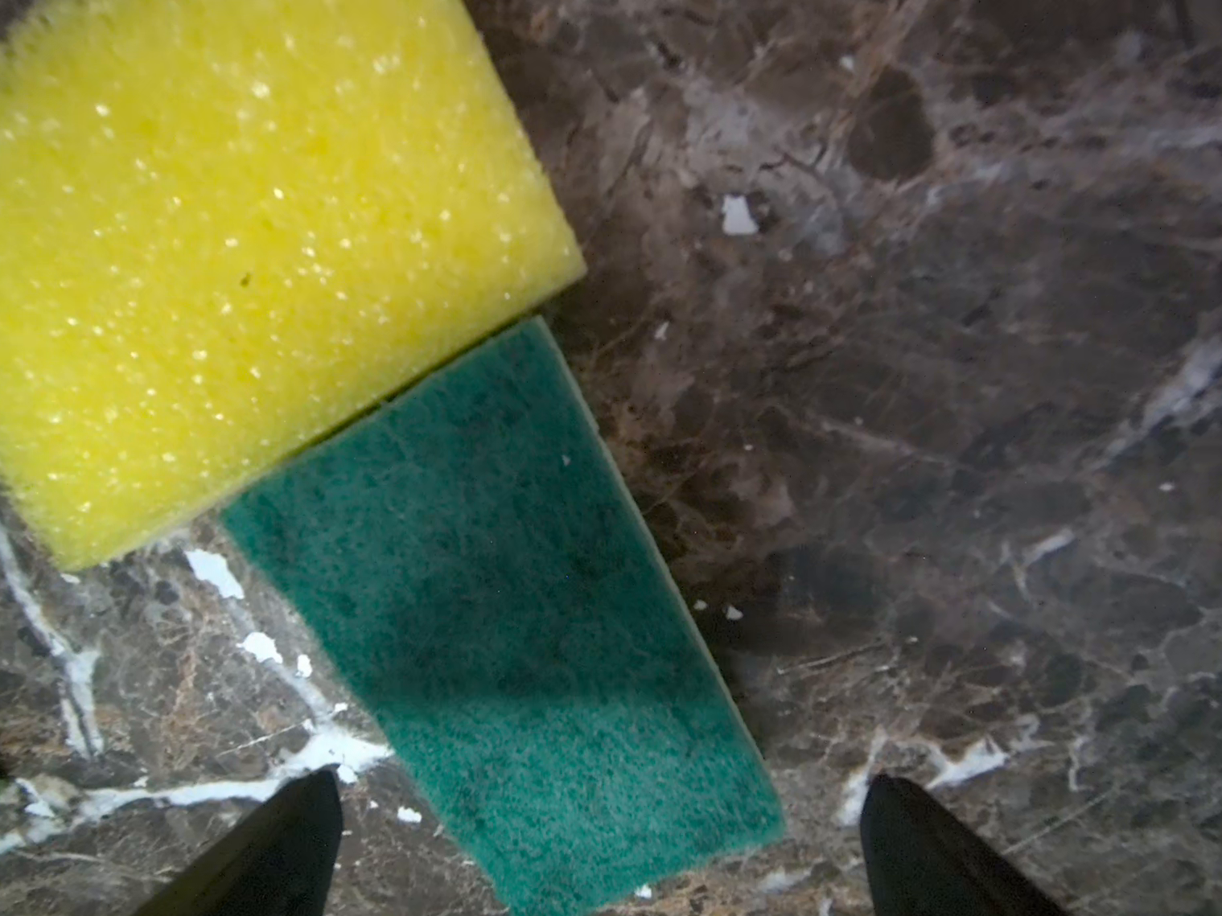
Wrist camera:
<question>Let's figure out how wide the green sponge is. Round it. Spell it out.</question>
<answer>Six centimetres</answer>
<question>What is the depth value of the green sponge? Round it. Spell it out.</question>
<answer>Ten centimetres</answer>
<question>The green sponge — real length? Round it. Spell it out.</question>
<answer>Eleven centimetres</answer>
